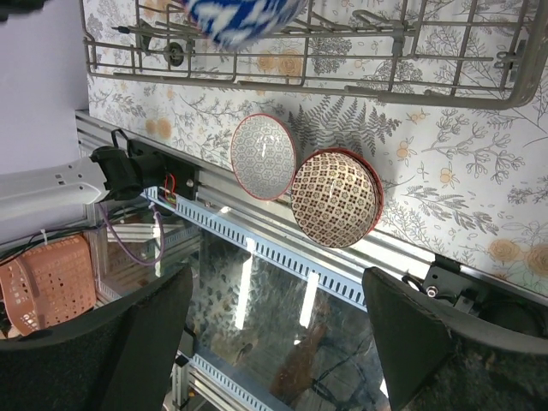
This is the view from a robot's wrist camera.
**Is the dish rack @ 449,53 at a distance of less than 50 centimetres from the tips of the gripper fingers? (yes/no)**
Yes.

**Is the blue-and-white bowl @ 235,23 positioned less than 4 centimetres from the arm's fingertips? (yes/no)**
No.

